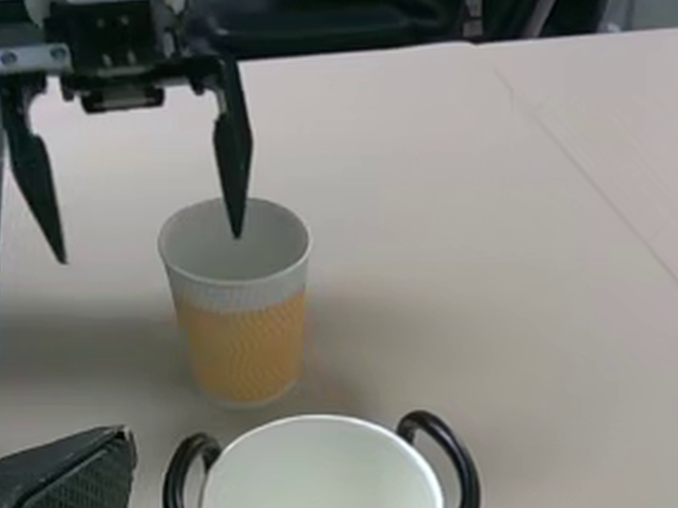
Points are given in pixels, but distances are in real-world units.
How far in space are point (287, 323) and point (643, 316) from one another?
0.208 m

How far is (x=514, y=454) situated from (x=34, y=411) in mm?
230

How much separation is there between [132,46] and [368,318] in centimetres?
19.3

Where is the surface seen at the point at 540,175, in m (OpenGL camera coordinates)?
(0.137, 0.052, -0.649)

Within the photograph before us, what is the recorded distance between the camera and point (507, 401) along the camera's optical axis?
1.500 feet

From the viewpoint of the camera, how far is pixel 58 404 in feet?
1.500

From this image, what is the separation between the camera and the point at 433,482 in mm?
268

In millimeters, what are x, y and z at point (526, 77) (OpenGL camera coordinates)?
(152, 142, -783)

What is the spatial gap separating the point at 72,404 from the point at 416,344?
17.5cm

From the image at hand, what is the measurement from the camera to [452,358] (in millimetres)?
483

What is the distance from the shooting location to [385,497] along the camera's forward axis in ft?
0.936

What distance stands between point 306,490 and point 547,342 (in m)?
0.241

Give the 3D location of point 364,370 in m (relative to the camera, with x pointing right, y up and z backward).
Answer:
(0.013, -0.059, -0.474)

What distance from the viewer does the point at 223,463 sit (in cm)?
27.4

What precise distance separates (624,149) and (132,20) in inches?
16.25

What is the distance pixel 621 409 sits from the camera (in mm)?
458

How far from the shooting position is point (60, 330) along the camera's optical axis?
0.504 m

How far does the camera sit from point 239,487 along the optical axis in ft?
0.915
